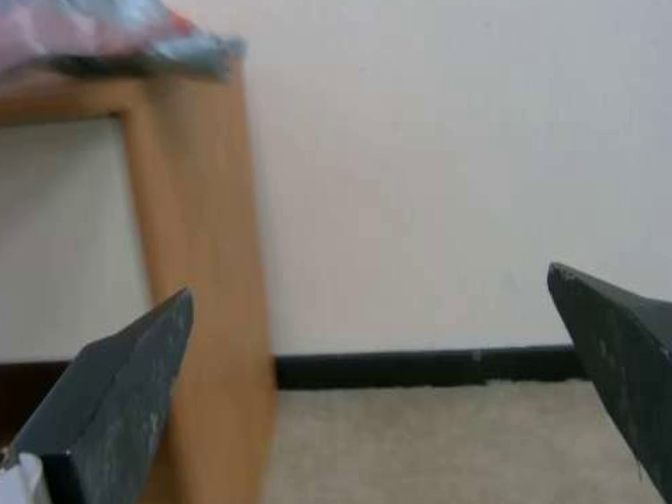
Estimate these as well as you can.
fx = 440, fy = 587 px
Depth estimate for the surface at (x=339, y=72), please.
A. 308.5cm
B. 143.6cm
C. 662.6cm
D. 66.8cm
=> D
The surface at (x=319, y=482) and the garbage bag at (x=58, y=10): which one is nearer to the camera?
A. the garbage bag at (x=58, y=10)
B. the surface at (x=319, y=482)
=> A
what is distance of the surface at (x=62, y=44) to the camera
A. 14.4cm
B. 52.4cm
C. 27.5cm
D. 100.0cm
=> C
